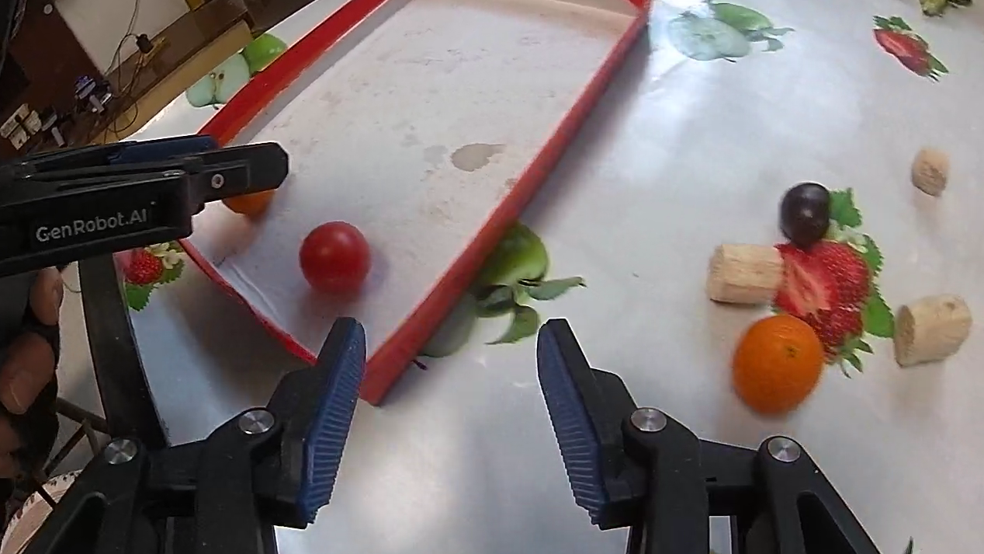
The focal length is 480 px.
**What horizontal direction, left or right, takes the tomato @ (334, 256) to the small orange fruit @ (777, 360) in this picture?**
right

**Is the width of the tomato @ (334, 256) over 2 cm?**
yes

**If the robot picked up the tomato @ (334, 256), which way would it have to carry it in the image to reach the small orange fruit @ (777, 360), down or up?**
down

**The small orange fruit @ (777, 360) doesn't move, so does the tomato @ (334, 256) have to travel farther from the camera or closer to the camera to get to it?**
closer

